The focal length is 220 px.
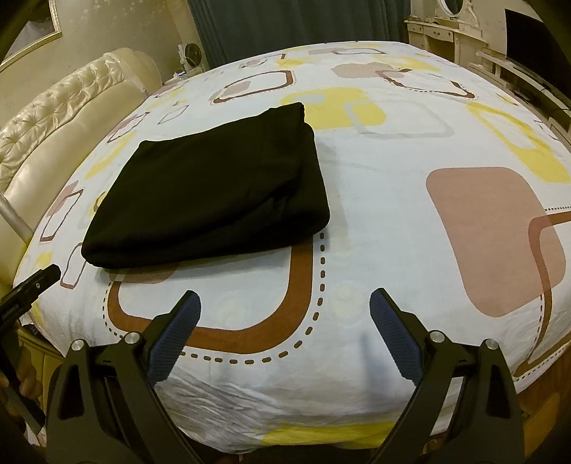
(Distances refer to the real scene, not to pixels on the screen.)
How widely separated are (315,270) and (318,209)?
0.154ft

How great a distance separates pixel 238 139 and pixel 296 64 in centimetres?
64.8

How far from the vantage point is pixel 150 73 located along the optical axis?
115.8cm

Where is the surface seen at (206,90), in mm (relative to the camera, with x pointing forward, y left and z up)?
(673, 295, 528)

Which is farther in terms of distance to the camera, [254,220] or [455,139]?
[455,139]

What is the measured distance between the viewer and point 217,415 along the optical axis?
112mm

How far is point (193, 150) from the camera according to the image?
0.250 m

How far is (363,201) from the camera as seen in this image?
20.2cm

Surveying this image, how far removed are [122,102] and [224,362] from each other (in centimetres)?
160.3

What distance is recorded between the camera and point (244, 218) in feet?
0.570

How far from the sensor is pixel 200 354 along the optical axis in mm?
143

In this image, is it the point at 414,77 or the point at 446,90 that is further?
the point at 414,77

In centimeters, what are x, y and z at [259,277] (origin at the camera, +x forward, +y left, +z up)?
(17.6, 2.1, -3.7)

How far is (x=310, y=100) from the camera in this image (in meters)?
0.374

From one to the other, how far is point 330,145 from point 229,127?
0.434 ft

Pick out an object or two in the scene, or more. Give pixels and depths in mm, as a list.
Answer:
- pants [210, 189]: 195 mm

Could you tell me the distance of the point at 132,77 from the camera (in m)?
1.004

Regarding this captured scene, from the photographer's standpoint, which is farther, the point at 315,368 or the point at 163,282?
the point at 163,282
